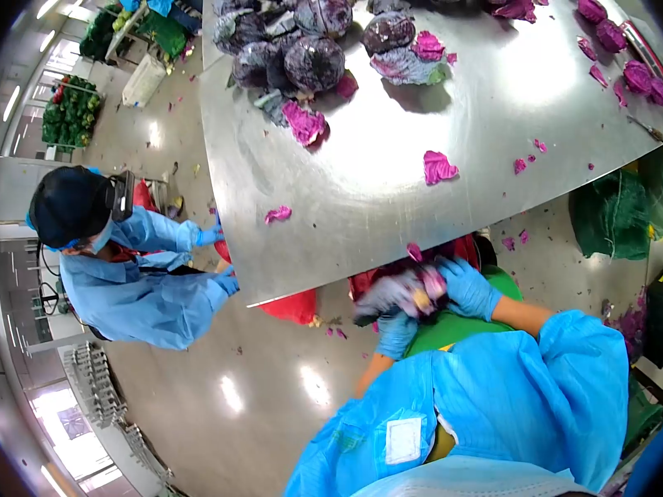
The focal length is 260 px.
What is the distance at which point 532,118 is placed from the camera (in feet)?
1.078

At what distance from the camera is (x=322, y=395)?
1.433 metres

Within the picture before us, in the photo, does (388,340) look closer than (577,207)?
Yes

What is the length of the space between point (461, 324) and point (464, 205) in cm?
23.4

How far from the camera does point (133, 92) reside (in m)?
1.737

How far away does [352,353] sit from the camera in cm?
133.7

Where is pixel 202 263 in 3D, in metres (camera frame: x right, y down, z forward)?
(-0.938, 0.115, 1.681)

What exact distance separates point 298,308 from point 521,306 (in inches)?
40.58

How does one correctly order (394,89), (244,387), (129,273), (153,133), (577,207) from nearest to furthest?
(394,89)
(129,273)
(577,207)
(244,387)
(153,133)

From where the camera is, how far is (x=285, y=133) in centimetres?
50.9

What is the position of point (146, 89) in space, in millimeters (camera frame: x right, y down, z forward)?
(-2015, -1692, 1781)

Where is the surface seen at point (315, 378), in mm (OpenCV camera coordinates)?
(-104, 809, 1443)

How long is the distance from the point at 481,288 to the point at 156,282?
1041 millimetres

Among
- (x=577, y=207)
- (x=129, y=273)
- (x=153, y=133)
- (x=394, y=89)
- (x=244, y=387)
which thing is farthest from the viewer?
(x=153, y=133)

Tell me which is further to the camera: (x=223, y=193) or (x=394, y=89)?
(x=223, y=193)

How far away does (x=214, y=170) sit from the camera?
58.9cm

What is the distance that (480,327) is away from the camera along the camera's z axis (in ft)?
1.347

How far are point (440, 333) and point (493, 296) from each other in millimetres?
131

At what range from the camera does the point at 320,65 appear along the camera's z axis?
1.227 ft

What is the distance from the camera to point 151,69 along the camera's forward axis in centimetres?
170.4

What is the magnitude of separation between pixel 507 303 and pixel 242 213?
1.916 ft

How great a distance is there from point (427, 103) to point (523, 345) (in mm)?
431
